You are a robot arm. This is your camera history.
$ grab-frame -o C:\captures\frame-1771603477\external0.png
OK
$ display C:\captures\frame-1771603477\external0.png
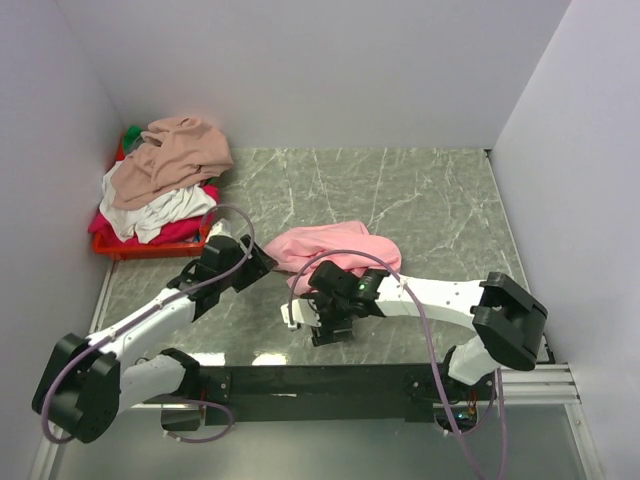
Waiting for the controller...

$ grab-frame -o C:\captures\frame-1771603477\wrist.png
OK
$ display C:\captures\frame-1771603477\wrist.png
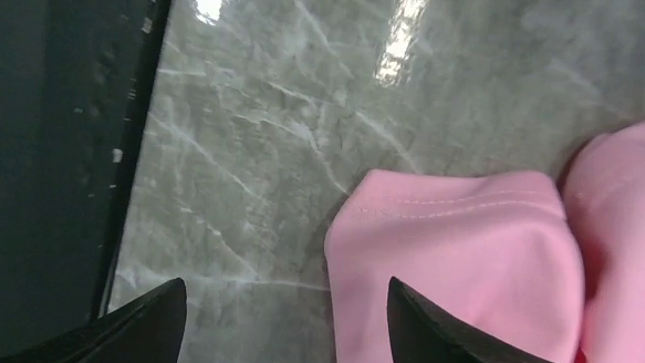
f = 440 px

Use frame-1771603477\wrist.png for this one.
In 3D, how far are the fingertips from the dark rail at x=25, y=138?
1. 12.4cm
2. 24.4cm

1. 12.4cm

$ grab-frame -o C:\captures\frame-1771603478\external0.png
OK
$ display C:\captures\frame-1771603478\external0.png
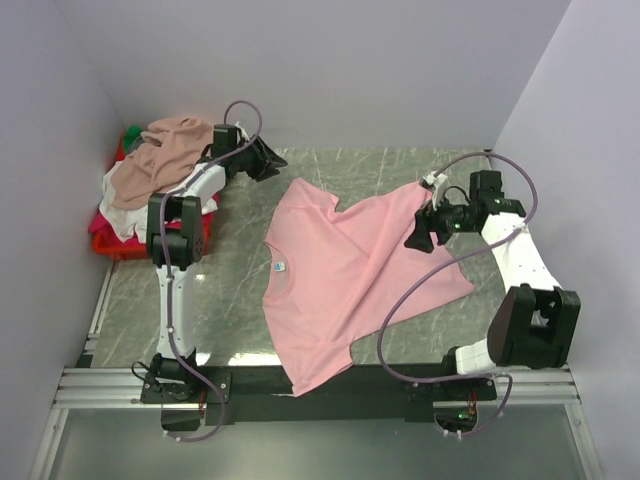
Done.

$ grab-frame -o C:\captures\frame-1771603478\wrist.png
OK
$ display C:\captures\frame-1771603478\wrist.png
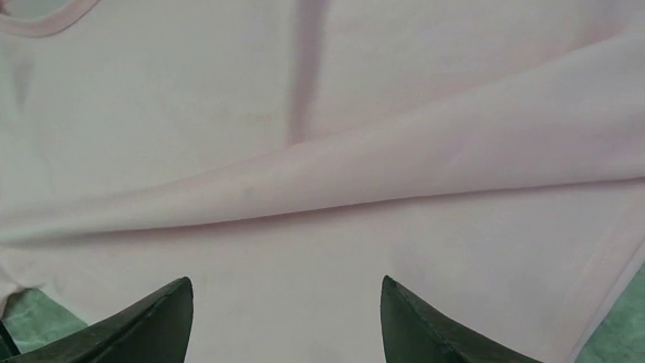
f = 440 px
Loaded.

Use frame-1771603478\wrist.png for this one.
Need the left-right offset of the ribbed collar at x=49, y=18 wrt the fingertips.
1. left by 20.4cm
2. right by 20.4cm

1. left by 20.4cm

